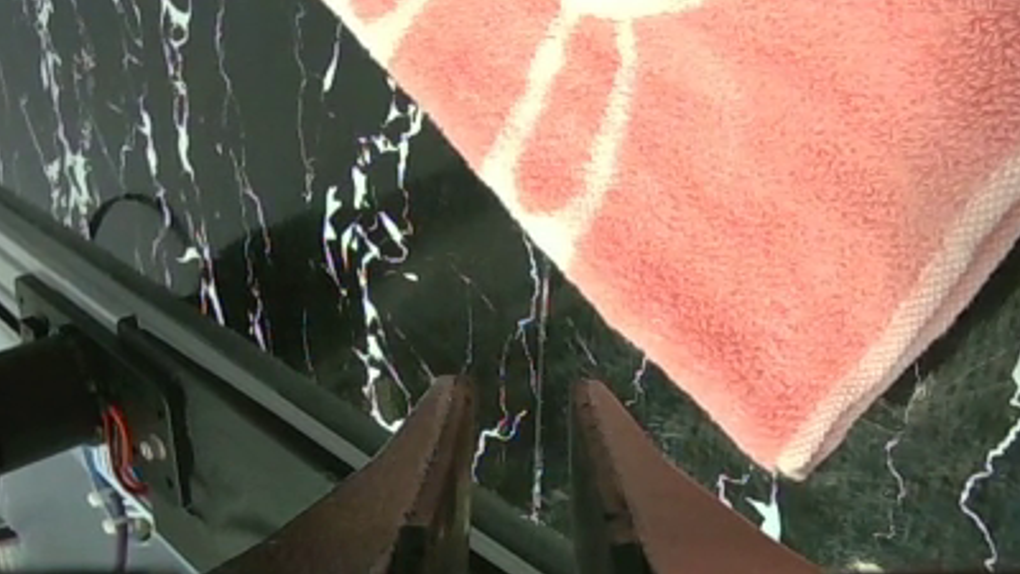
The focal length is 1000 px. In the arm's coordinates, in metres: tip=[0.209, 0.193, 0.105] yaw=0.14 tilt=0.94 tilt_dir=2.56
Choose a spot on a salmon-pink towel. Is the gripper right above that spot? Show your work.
Salmon-pink towel: at (771, 65)
Spot straight below the gripper: (781, 289)
Offset right in the image ≈ -0.004 m
Offset up in the image ≈ 0.043 m
Image right, in the arm's axes = (cos(yaw), sin(yaw)) = (cos(0.14), sin(0.14)) = (0.990, 0.140)
Image up, in the arm's axes = (-sin(yaw), cos(yaw)) = (-0.140, 0.990)
Move = offset right × image right + offset up × image up = -0.004 × (0.990, 0.140) + 0.043 × (-0.140, 0.990) = (-0.010, 0.042) m
New position = tip + move = (0.209, 0.193) + (-0.010, 0.042) = (0.199, 0.235) m
Distance to move = √((-0.010)² + 0.042²) = 0.043 m
Lined up (within 0.02 m)? 0.043 ≥ 0.02, so no
